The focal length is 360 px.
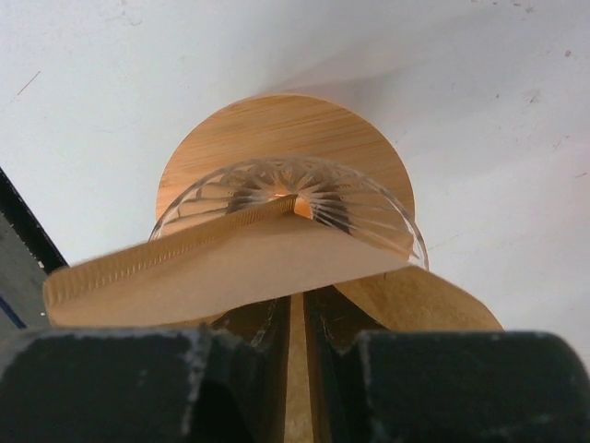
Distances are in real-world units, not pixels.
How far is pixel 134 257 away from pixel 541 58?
12.48 inches

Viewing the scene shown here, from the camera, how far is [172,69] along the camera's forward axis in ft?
0.88

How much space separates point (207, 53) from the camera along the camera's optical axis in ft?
0.86

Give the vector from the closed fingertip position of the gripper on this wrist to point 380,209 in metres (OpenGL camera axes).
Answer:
(0.039, 0.024, -0.018)

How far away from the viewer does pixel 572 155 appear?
305 mm

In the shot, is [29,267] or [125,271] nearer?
[125,271]

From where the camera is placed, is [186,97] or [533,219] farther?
[533,219]

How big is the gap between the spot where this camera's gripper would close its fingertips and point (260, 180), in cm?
4.1

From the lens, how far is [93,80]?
0.27 m

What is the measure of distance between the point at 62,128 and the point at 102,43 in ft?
0.25

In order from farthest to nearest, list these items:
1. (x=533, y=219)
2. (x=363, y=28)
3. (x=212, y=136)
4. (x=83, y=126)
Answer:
(x=533, y=219)
(x=83, y=126)
(x=363, y=28)
(x=212, y=136)

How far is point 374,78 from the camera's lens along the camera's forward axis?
27.4cm

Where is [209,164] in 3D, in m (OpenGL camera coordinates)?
(-0.039, 0.025, -0.155)

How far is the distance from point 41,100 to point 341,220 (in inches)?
10.13

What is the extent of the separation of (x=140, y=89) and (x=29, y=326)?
270mm

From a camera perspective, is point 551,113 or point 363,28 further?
point 551,113

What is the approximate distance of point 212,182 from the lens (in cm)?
15.8

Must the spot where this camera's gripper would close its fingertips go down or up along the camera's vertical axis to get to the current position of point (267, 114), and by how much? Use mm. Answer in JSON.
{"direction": "up", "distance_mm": 62}

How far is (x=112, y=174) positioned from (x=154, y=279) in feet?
0.78

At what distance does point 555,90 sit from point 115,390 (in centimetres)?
35.3

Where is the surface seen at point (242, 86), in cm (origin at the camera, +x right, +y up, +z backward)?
(-4.3, 10.4, -27.3)

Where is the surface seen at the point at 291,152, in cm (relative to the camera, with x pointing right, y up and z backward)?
(-0.3, 3.1, -15.6)

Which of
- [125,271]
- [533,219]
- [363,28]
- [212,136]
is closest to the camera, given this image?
[125,271]

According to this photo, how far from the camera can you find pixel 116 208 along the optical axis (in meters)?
0.31

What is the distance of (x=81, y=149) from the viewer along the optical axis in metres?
0.29

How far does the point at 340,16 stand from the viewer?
0.26 metres

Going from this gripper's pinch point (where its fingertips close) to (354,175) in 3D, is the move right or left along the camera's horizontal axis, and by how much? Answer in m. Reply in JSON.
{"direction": "right", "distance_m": 0.026}
